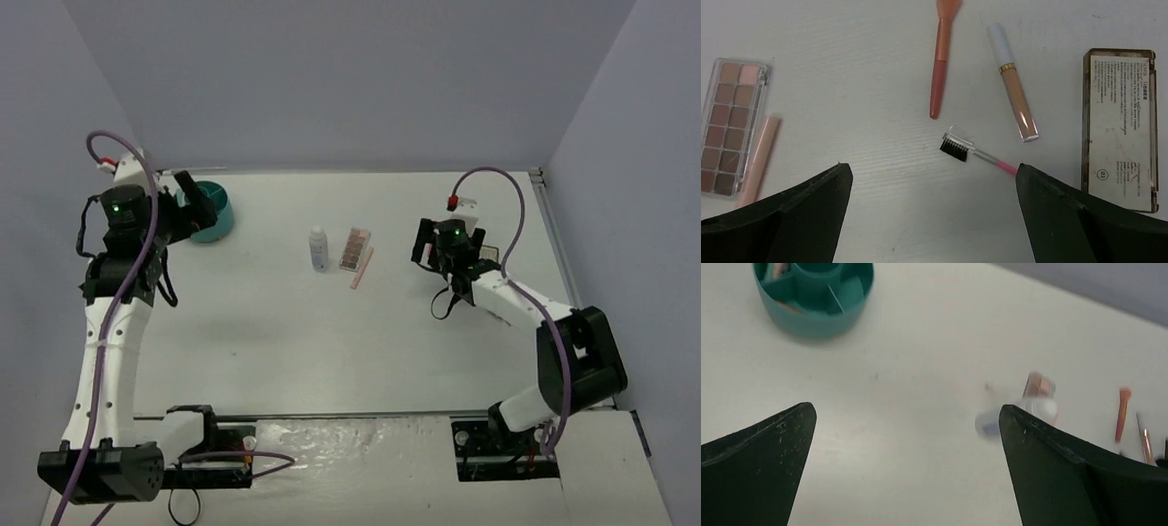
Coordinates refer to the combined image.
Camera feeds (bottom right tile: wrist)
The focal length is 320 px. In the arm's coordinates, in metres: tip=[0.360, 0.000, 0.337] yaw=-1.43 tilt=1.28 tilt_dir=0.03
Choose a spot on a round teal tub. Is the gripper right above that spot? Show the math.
Round teal tub: pixel (814, 276)
Spot straight below the gripper: (836, 465)
Error right in the picture ≈ -0.058 m
Error up in the picture ≈ 0.201 m
Picture right, in the arm's axes = (cos(yaw), sin(yaw)) = (cos(-1.43), sin(-1.43)) = (0.140, -0.990)
Picture up, in the arm's axes = (-sin(yaw), cos(yaw)) = (0.990, 0.140)
Move = error right * picture right + error up * picture up = -0.058 * (0.140, -0.990) + 0.201 * (0.990, 0.140) = (0.191, 0.086) m
New position = tip + move = (0.360, 0.000) + (0.191, 0.086) = (0.551, 0.086) m
Length of the move = sqrt(0.191^2 + 0.086^2) = 0.209 m
Lined up (within 0.02 m)? 0.209 >= 0.02, so no
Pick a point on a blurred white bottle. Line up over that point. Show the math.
Blurred white bottle: pixel (1039, 407)
Spot straight below the gripper: (836, 465)
Error right in the picture ≈ 0.218 m
Error up in the picture ≈ 0.062 m
Picture right, in the arm's axes = (cos(yaw), sin(yaw)) = (cos(-1.43), sin(-1.43)) = (0.140, -0.990)
Picture up, in the arm's axes = (-sin(yaw), cos(yaw)) = (0.990, 0.140)
Move = error right * picture right + error up * picture up = 0.218 * (0.140, -0.990) + 0.062 * (0.990, 0.140) = (0.092, -0.207) m
New position = tip + move = (0.360, 0.000) + (0.092, -0.207) = (0.452, -0.207) m
Length of the move = sqrt(0.092^2 + (-0.207)^2) = 0.227 m
Lined up already (within 0.02 m)? 0.227 >= 0.02, so no
